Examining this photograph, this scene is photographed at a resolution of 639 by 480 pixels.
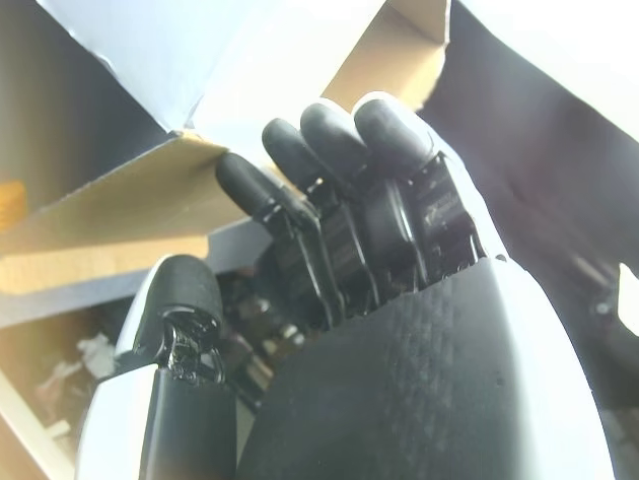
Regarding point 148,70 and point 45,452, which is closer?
point 148,70

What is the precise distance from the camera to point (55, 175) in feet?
0.939

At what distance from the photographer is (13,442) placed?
47.1cm

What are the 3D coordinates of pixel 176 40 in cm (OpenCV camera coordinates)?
(-5.1, -7.2, 12.7)

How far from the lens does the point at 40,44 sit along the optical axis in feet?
0.712

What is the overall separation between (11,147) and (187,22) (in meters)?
0.209

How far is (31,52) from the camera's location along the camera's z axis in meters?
0.217

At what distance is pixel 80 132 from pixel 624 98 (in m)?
0.505

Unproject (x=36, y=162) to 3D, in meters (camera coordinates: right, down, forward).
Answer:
(-0.216, -0.059, 0.267)

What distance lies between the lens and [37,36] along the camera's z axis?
0.213 meters

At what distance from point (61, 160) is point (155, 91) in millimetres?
211

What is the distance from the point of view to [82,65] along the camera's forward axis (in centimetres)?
24.3

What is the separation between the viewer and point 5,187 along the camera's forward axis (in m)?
0.263

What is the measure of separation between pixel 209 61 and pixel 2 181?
239 mm

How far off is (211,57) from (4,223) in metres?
0.252

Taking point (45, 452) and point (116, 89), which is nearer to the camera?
point (116, 89)

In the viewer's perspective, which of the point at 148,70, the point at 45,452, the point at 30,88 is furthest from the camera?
the point at 45,452

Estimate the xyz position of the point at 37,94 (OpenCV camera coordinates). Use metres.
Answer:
(-0.189, -0.097, 0.236)

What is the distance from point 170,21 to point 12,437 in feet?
2.077

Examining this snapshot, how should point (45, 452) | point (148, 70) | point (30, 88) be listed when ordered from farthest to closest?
point (45, 452)
point (30, 88)
point (148, 70)

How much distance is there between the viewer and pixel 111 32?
0.138 m

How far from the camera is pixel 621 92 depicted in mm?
322
